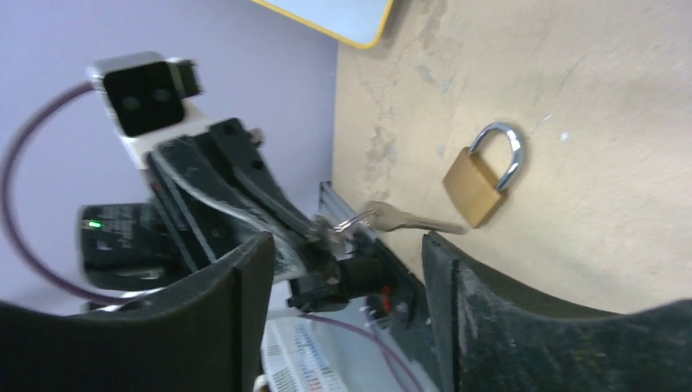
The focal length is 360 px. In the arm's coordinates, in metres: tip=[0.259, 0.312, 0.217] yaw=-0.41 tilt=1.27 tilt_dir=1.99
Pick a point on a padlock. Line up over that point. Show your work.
Padlock: pixel (476, 191)
Spot straight below the gripper: (640, 202)
Gap right in the image ≈ -0.130 m
Gap up in the image ≈ -0.011 m (as if seen from straight overhead; perspective puts the point's pixel above the landing spot)
Image right, in the arm's axes = (cos(yaw), sin(yaw)) = (cos(-0.41), sin(-0.41)) = (0.917, -0.399)
Image up, in the arm's axes = (-sin(yaw), cos(yaw)) = (0.399, 0.917)
Move = gap right × image right + gap up × image up = -0.130 × (0.917, -0.399) + (-0.011) × (0.399, 0.917) = (-0.124, 0.042) m
Goal = tip + move = (0.259, 0.312) + (-0.124, 0.042) = (0.135, 0.354) m
Length of the move = √((-0.124)² + 0.042²) = 0.131 m
Lined up before moving (within 0.02 m)? 0.131 ≥ 0.02, so no
